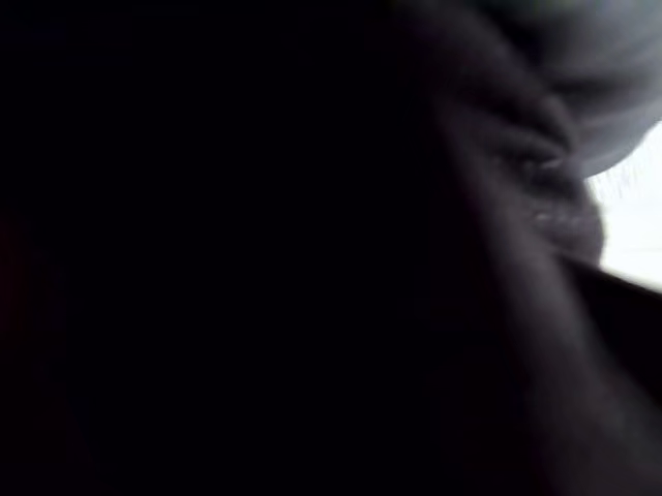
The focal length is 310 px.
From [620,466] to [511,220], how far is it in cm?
3.7

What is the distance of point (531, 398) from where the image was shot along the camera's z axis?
4.4 cm

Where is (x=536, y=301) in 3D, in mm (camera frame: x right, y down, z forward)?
(31, 7, 48)

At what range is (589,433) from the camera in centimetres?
4.1

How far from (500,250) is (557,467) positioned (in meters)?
0.030

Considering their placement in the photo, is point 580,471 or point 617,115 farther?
point 617,115

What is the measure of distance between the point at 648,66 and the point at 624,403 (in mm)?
60

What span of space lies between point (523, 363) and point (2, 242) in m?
0.082

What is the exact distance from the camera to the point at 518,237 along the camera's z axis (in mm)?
51

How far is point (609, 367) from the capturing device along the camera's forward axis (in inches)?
1.75

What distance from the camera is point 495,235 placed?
5.1cm

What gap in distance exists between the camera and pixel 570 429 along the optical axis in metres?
0.042

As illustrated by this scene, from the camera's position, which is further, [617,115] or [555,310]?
[617,115]

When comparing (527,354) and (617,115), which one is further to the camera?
(617,115)

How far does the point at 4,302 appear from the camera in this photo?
1.78 inches

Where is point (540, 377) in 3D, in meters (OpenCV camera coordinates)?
(0.029, 0.017, 0.045)

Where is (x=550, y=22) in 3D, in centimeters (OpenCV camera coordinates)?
(4.0, -4.5, 5.9)

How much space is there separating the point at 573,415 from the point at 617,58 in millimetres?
69

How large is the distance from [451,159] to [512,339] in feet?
0.102

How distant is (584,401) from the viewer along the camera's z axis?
4.3 cm

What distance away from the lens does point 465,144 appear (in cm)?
5.6
